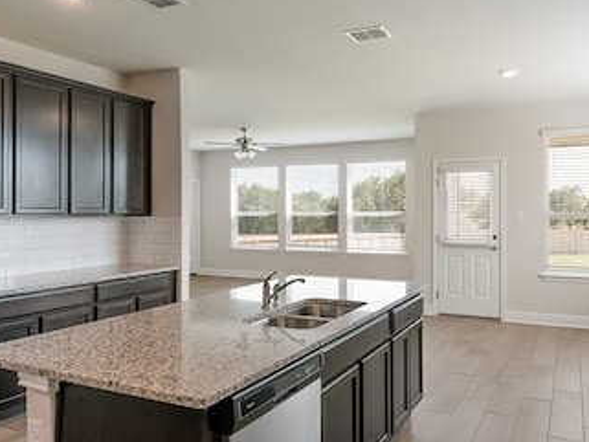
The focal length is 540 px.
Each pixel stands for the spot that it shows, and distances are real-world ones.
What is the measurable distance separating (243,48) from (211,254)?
717 centimetres

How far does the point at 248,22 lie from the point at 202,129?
4.66 meters

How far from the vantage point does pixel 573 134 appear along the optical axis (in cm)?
616

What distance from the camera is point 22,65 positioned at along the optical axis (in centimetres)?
454

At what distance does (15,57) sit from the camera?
4502 millimetres

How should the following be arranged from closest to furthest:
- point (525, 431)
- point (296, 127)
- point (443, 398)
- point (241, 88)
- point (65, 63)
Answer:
point (525, 431) → point (443, 398) → point (65, 63) → point (241, 88) → point (296, 127)

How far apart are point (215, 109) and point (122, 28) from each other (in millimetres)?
2853

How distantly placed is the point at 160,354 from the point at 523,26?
3.41 meters

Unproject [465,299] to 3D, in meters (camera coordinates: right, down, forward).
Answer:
(2.18, 1.01, 6.74)

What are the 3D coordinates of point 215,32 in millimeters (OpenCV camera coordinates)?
(-560, -1367, 4150)

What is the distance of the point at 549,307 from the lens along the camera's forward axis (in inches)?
246

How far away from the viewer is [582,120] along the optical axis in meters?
6.09

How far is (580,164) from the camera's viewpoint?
20.3ft

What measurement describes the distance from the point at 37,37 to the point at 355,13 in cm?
241

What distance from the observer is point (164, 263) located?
16.8 ft

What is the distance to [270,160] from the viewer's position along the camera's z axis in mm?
10718

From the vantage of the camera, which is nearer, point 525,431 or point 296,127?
point 525,431

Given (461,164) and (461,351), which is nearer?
(461,351)

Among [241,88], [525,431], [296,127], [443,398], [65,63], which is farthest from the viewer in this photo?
[296,127]

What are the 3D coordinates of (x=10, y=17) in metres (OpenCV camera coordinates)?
(-1.90, -1.35, 3.93)

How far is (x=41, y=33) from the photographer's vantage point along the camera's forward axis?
4.26 meters

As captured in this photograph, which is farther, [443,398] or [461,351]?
[461,351]

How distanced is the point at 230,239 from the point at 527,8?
8.23 m
